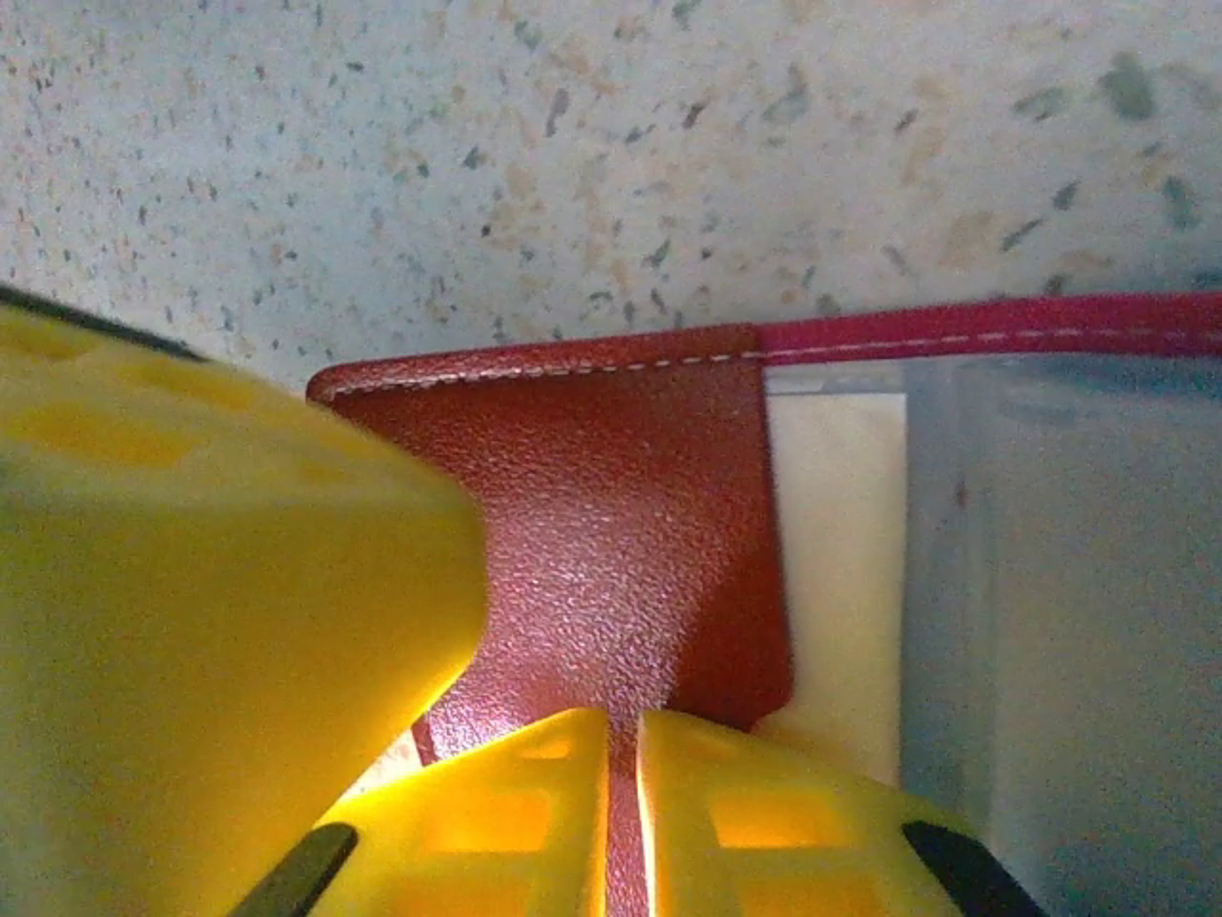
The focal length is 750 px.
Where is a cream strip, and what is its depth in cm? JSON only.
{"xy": [837, 553], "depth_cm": 7.8}
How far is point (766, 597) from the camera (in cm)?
8.2
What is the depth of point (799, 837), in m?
0.069
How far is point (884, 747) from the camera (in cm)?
7.9
